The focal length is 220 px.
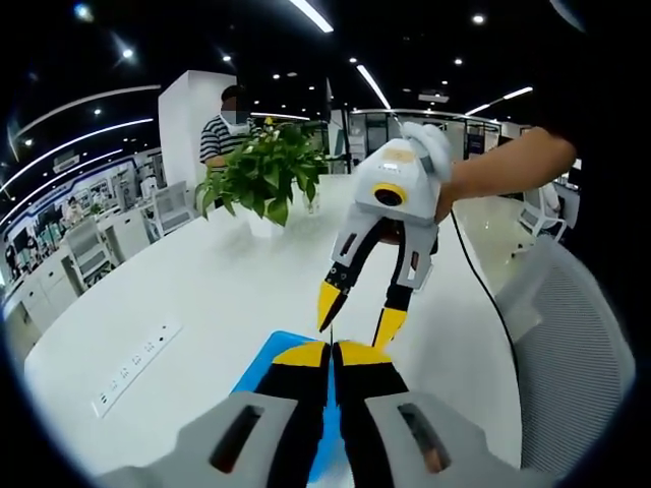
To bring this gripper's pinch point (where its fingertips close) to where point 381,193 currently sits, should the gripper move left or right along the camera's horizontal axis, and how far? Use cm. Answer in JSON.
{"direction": "right", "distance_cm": 3.6}

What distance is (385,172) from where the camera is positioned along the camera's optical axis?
147mm

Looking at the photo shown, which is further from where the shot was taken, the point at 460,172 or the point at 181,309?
the point at 181,309

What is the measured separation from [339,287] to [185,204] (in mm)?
2620

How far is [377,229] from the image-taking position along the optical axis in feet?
0.692

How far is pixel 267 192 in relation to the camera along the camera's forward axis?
0.544m

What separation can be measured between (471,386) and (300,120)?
6206mm

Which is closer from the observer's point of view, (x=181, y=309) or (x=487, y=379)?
(x=487, y=379)

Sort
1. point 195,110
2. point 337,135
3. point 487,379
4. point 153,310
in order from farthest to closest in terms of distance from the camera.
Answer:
point 195,110 → point 337,135 → point 153,310 → point 487,379

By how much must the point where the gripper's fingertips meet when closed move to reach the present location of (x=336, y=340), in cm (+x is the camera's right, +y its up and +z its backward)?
(0.5, -8.6, -19.1)

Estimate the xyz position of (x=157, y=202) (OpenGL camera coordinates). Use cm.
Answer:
(-188.6, 46.4, -175.1)

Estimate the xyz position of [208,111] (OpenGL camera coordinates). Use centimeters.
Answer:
(-183.2, 200.9, -237.4)

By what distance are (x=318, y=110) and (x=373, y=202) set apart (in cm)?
572.6

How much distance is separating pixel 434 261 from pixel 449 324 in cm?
20.3

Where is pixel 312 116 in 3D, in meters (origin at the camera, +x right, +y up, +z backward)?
(-0.471, 3.443, -5.000)

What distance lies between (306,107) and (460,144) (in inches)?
170.62

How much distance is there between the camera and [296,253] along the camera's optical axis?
0.559m

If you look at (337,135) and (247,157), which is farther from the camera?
(337,135)

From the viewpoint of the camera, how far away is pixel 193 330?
1.042 ft

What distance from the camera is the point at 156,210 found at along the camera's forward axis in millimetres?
1725

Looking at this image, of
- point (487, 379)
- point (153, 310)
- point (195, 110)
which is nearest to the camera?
point (487, 379)

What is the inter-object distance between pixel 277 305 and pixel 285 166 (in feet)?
1.136

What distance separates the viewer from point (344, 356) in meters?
0.089

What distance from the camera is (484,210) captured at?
313.6cm

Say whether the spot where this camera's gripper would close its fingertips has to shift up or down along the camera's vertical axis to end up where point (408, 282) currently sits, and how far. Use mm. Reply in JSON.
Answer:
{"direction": "up", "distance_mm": 26}

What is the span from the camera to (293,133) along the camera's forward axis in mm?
558

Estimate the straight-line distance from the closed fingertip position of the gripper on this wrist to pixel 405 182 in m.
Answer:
0.118
